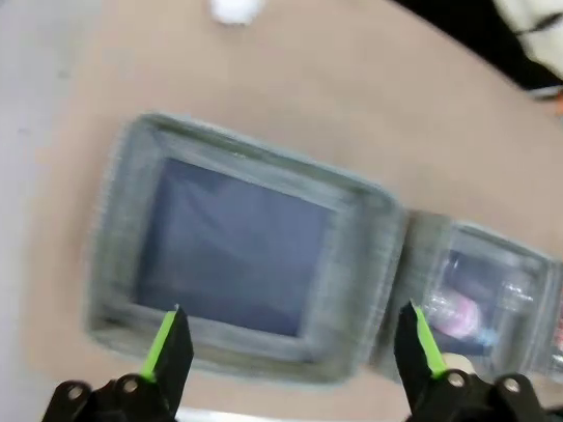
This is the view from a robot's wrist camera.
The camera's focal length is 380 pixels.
Along the camera's viewing axis, the spot at (174, 197) is 389 millimeters out.
Along the camera's viewing axis, the spot at (68, 1) is 1068 millimeters out.
Along the camera's viewing axis, the spot at (504, 307) is 543 millimeters out.
